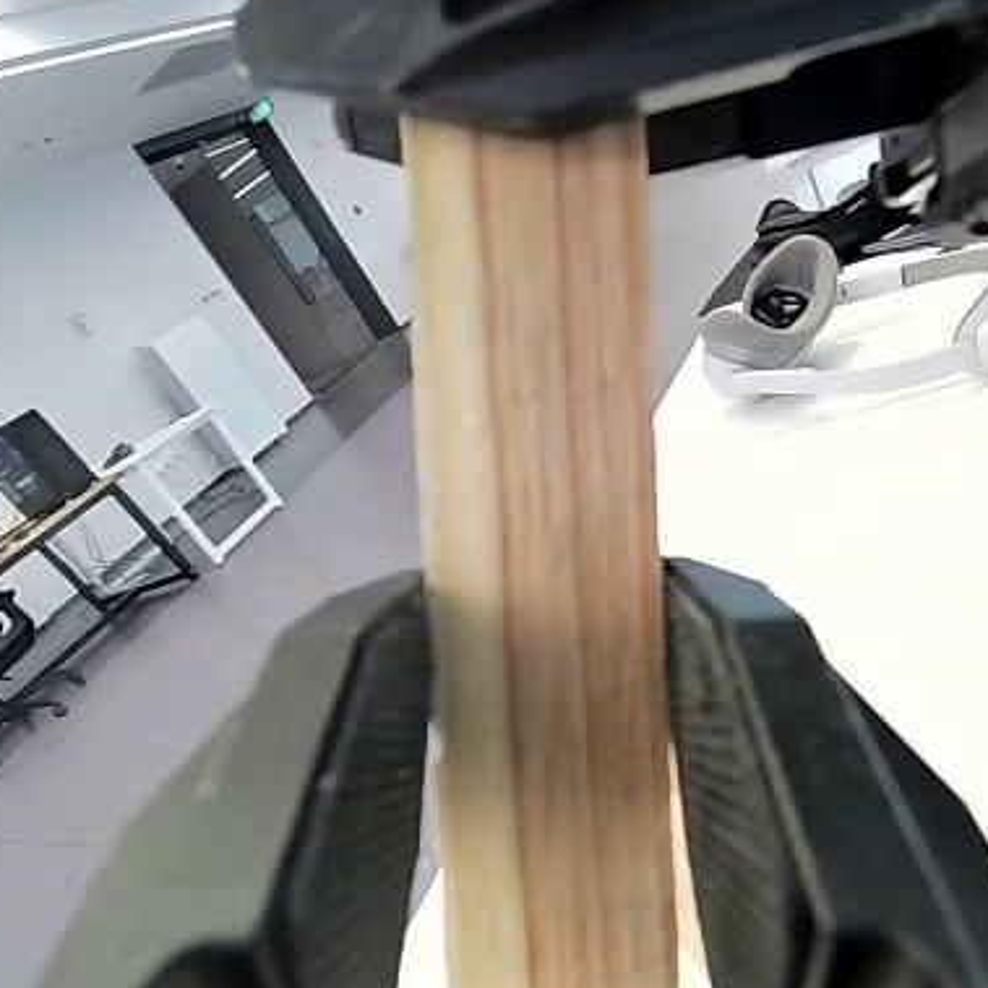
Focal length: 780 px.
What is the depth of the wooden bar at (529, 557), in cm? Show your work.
Real size ≈ 2.7 cm
Edge pixels: (425, 562), (659, 552)
Size in pixels = √((659 − 425)² + (562 − 552)²) = 234 px
Distance = focal length × real size / size in pixels = 780 × 2.7 / 234 = 9.0 cm
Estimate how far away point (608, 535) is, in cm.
9.1
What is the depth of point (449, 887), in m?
0.097
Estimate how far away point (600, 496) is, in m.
0.090
